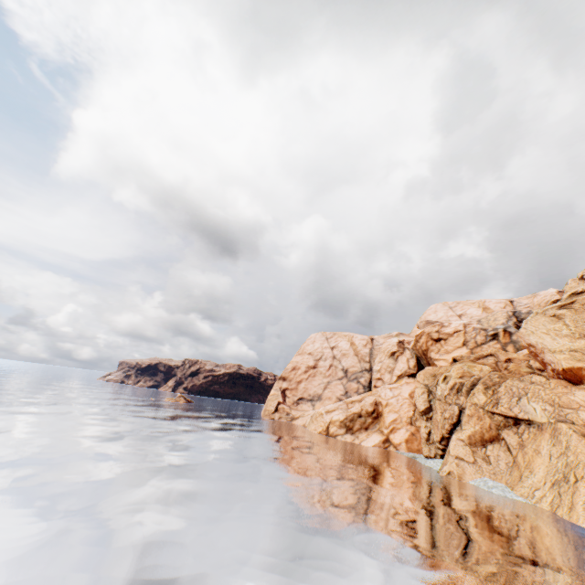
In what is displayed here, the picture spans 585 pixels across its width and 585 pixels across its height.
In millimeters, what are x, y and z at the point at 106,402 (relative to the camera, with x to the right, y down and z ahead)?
(-39547, 23417, 62188)

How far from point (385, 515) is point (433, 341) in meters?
49.7

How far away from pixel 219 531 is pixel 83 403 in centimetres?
5545

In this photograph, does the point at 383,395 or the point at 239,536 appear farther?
the point at 383,395

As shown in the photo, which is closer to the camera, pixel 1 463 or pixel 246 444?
pixel 1 463

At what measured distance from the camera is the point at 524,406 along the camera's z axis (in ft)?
121

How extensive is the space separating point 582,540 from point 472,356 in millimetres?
34718

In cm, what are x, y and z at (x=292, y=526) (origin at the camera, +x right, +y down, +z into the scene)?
(3, 1354, 1695)

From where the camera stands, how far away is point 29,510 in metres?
14.7

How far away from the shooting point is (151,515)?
15914 mm

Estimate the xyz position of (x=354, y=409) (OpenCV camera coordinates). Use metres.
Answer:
(12.17, 23.17, 57.69)

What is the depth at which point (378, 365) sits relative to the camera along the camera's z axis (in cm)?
7188

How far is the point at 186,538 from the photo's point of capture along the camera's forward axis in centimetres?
1410

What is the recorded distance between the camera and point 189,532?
579 inches

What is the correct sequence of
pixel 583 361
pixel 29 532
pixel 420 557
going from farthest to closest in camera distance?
pixel 583 361 → pixel 420 557 → pixel 29 532

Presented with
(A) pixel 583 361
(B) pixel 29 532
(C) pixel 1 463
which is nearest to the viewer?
(B) pixel 29 532

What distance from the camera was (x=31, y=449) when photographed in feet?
80.5

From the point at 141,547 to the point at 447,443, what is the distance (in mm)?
40391

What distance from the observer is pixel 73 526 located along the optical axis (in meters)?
13.9

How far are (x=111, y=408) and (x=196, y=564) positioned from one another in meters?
53.4

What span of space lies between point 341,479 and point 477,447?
66.3ft

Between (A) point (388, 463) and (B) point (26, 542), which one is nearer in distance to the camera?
(B) point (26, 542)

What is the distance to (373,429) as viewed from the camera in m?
53.9
